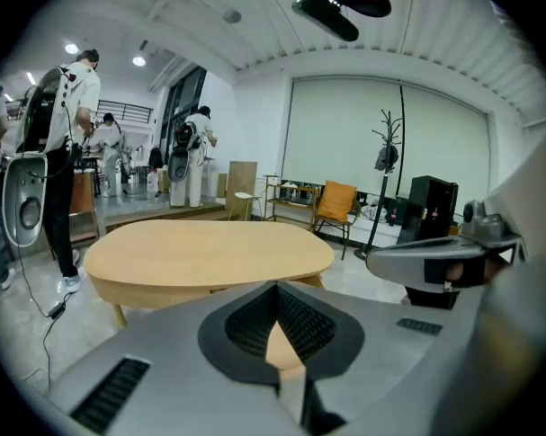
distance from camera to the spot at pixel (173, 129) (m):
3.71
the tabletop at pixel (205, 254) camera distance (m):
0.42
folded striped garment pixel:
not visible
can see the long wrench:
no
